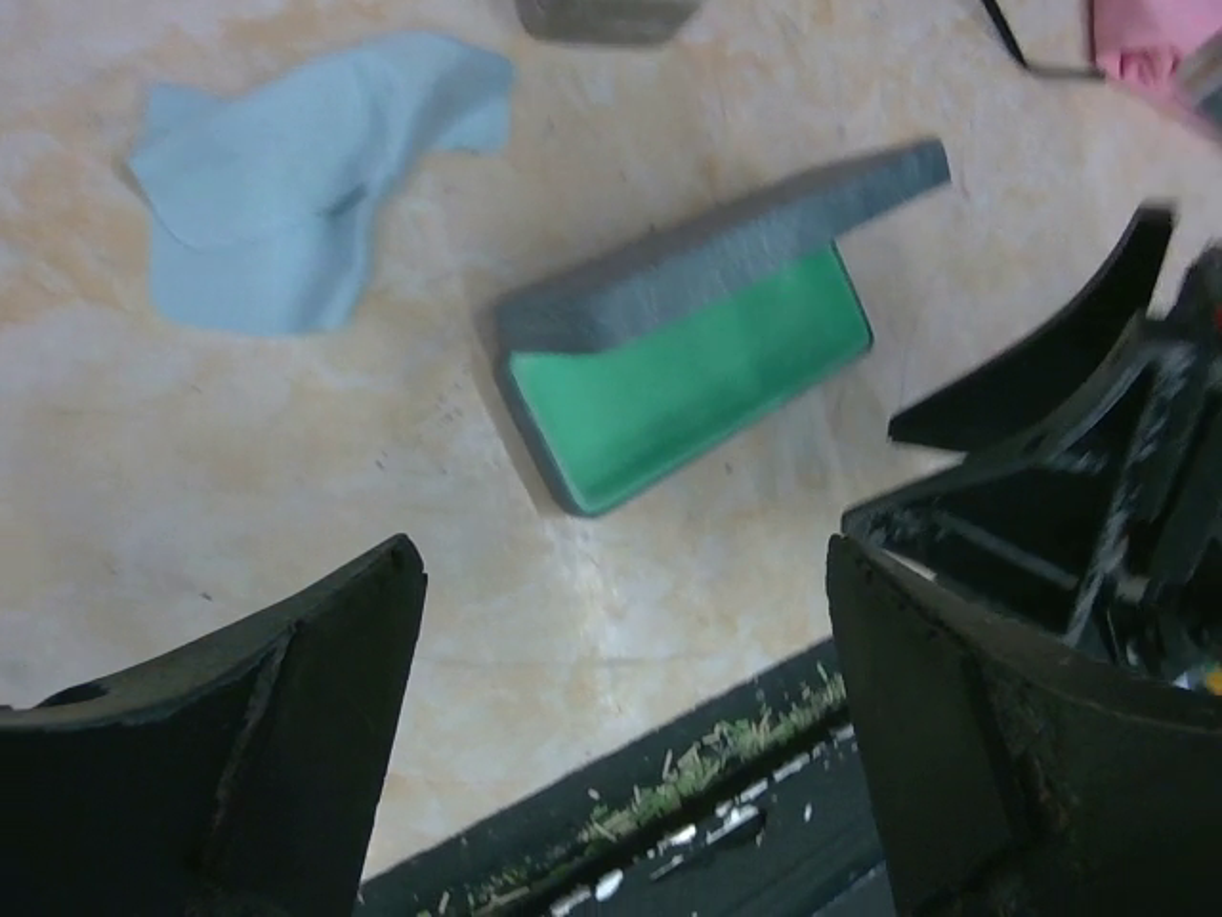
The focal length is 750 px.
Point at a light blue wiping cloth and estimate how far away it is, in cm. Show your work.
Position in the image: (264, 182)
Opposite edges: (306, 65), (357, 298)
Span in the image = sqrt((357 - 306)**2 + (298 - 65)**2) = 239 px
Real span ~ 6.9 cm
Distance from the camera = focal length * real span / span in the image = 750 * 6.9 / 239 = 21.7 cm
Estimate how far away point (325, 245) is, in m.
0.235
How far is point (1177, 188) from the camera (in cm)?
48.1
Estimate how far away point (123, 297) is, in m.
0.214
